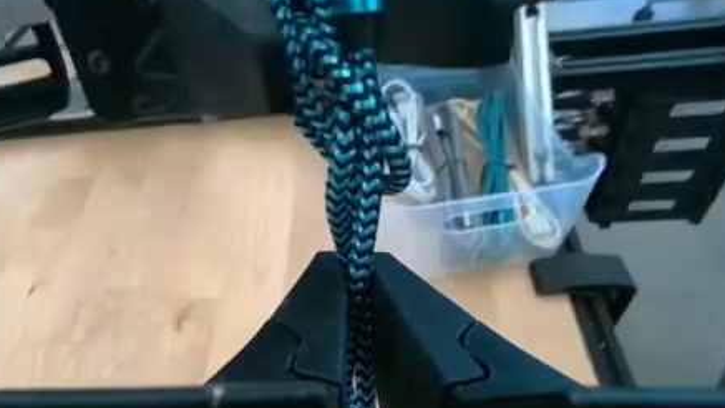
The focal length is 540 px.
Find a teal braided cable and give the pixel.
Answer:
(339, 158)

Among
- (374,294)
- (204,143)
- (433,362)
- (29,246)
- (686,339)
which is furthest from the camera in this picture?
(686,339)

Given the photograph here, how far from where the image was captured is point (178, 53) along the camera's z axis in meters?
0.092

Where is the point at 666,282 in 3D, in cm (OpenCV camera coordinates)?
(72.2, 18.6, 138.1)

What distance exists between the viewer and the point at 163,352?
0.351 m

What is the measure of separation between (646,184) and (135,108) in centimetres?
57.6

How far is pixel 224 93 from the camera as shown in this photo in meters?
0.084

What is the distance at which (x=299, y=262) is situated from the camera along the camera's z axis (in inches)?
15.62

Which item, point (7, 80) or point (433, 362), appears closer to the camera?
point (433, 362)

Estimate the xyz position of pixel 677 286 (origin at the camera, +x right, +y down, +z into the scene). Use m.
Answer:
(0.743, 0.193, 1.372)

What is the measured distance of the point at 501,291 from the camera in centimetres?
37.2

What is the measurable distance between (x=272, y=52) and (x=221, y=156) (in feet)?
1.423

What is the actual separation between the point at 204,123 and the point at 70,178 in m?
0.138

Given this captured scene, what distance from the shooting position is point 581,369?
0.333 metres

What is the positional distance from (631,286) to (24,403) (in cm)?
38.5

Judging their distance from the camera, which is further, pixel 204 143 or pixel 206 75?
pixel 204 143

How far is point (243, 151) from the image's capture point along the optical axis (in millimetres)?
488

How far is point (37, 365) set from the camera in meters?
0.348
